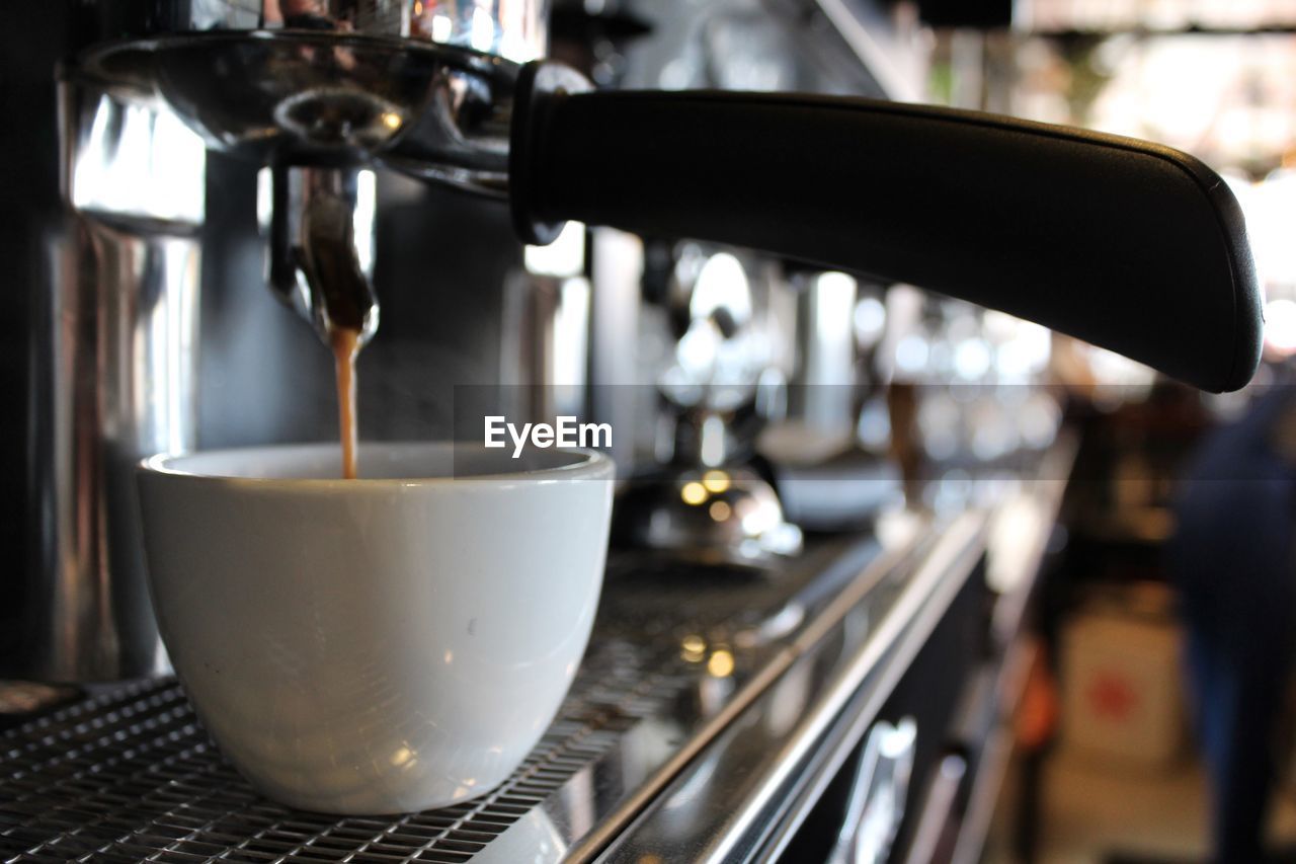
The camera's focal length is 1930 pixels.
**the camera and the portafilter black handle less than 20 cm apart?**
Nope.

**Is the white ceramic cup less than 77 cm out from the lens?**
Yep.

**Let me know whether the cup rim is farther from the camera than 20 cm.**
Yep.

